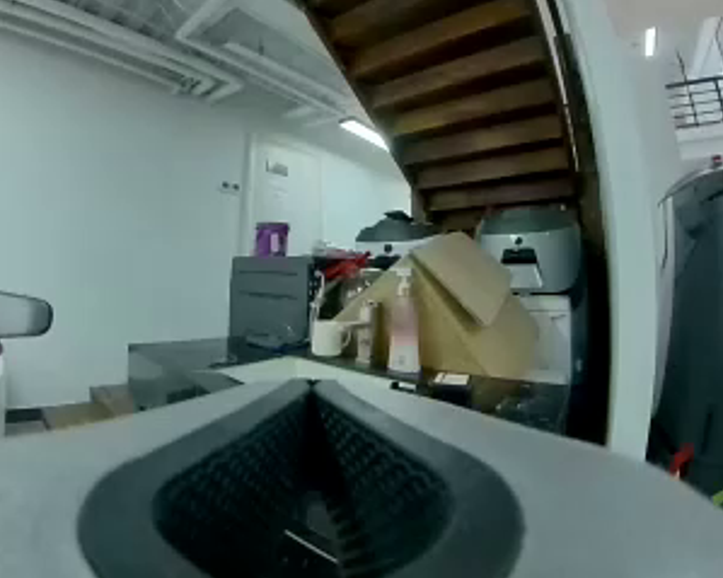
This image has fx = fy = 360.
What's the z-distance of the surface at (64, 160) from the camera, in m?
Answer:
1.865
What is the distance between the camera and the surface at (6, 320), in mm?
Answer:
160
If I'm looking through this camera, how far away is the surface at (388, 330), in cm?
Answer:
101.5
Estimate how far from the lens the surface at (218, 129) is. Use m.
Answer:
2.798
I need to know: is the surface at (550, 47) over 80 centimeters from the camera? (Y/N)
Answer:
Y
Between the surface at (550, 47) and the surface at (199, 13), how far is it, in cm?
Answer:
202.9
